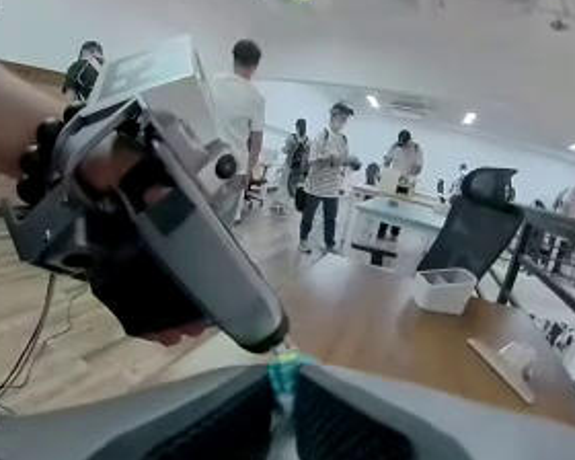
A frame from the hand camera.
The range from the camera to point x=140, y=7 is 271.9 cm.
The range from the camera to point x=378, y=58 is 380.8 cm.
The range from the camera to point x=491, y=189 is 113.2 cm.
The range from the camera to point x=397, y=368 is 44.3 cm.
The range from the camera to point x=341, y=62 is 402.0 cm.
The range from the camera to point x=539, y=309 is 295.4 cm.
